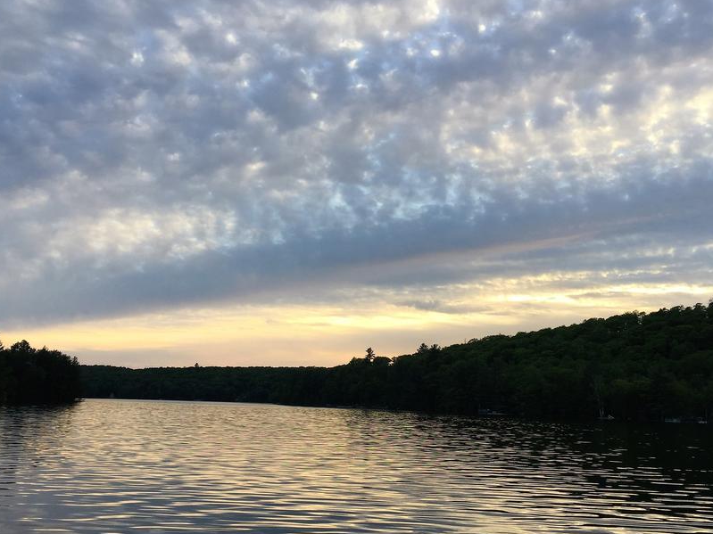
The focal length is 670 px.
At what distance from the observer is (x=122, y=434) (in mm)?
73162

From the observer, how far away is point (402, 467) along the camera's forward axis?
155ft

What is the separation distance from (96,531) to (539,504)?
20022 mm

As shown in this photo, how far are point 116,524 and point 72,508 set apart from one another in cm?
412

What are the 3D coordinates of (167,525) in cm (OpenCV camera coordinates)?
(-659, 905, 2318)

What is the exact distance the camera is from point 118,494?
30157 millimetres

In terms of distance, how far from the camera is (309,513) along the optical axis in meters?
26.9

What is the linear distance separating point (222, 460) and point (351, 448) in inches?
723

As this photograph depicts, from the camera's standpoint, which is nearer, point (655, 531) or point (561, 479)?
point (655, 531)

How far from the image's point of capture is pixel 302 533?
22511 mm

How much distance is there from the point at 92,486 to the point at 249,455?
21817 mm

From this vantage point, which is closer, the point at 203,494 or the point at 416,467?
the point at 203,494

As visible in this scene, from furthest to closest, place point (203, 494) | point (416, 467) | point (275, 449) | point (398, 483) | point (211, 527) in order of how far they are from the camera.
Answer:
point (275, 449), point (416, 467), point (398, 483), point (203, 494), point (211, 527)

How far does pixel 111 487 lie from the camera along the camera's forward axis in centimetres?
3241

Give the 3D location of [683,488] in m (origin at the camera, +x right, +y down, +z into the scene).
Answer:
(19.65, 13.42, 39.71)

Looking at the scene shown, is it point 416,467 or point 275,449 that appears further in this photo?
point 275,449

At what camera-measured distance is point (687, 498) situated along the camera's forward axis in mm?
35515

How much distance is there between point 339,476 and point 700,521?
65.9ft

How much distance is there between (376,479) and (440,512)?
1208 cm

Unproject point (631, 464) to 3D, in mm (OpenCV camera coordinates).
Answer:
(22746, 16467, 54770)

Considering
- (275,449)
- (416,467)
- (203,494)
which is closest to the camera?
(203,494)

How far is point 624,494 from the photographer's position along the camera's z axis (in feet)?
121

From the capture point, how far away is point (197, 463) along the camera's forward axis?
45.7m
